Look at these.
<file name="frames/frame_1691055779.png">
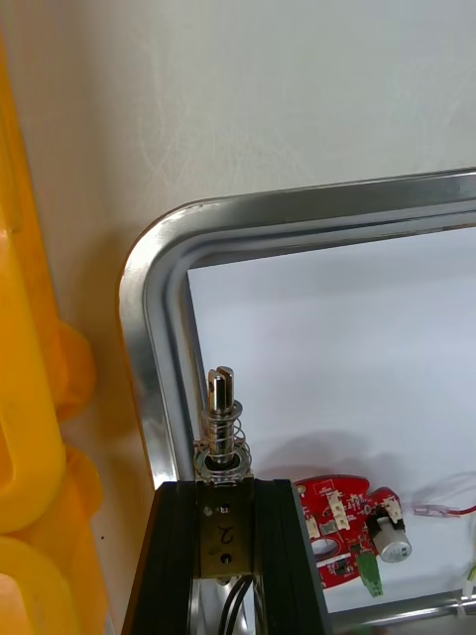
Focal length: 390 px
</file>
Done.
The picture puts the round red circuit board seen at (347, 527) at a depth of 19 centimeters.
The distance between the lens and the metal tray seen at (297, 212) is 14 centimeters.
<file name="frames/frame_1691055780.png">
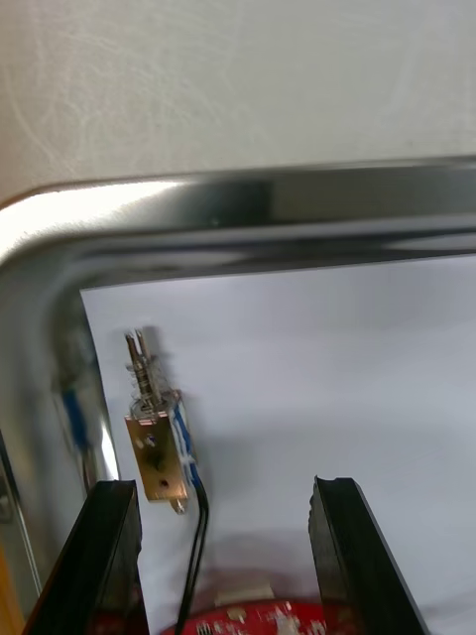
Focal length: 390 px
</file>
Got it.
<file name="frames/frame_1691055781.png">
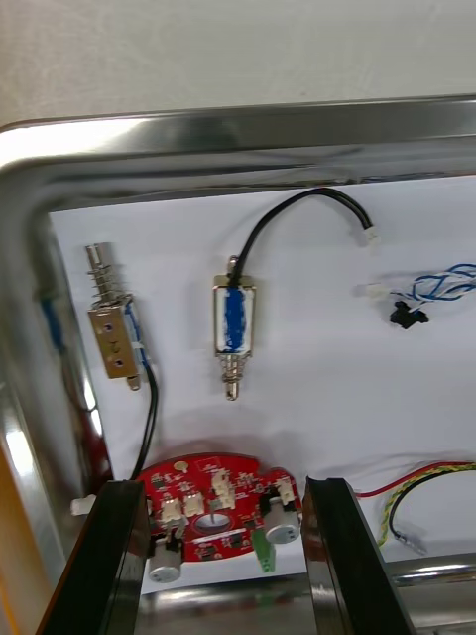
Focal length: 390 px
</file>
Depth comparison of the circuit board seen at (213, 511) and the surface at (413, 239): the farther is the circuit board seen at (213, 511).
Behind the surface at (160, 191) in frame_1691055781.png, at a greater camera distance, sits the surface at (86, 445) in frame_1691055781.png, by 3 centimeters.
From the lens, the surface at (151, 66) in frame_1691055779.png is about 15 centimeters away.
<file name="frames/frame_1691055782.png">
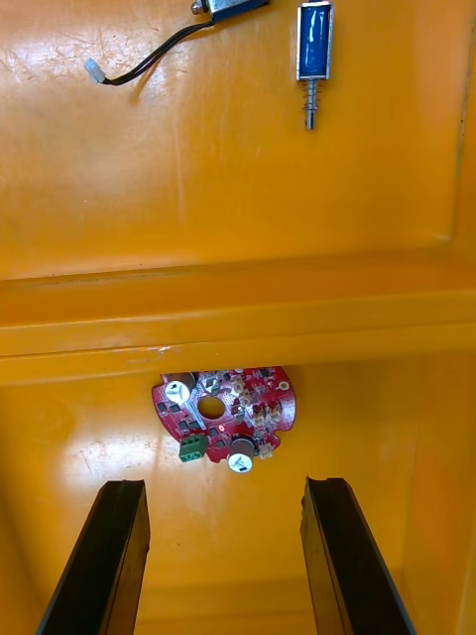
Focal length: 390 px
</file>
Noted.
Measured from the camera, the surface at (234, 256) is 23 centimeters away.
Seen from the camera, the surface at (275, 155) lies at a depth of 21 centimeters.
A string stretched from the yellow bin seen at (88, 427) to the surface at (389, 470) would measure 21 centimeters.
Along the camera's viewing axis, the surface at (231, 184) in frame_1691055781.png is 14 centimeters out.
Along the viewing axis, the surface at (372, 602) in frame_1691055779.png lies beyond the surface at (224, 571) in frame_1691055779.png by 13 centimeters.
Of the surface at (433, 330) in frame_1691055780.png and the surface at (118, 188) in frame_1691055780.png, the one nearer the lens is the surface at (118, 188) in frame_1691055780.png.
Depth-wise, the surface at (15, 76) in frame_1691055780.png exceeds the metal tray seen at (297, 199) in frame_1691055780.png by 2 centimeters.
